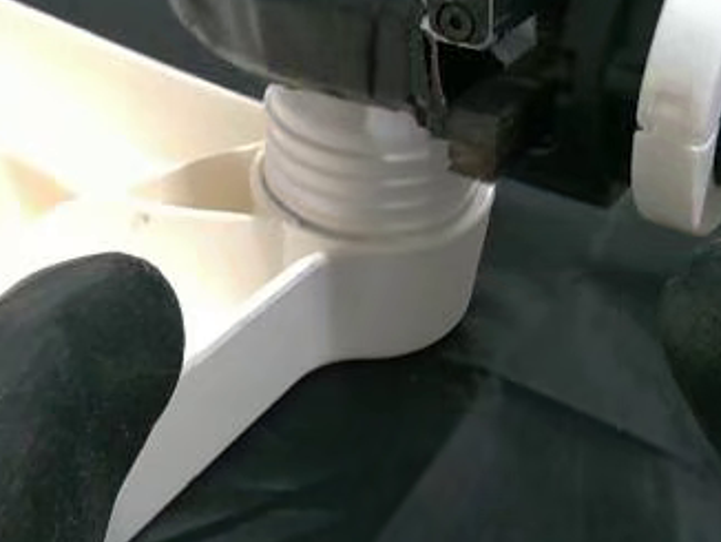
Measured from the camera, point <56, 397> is 7.1 centimeters away.
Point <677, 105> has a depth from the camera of 11.4 centimeters.
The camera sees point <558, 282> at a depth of 22.2 centimeters.
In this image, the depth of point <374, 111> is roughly 16.2 centimeters.
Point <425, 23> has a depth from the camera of 12.3 centimeters.
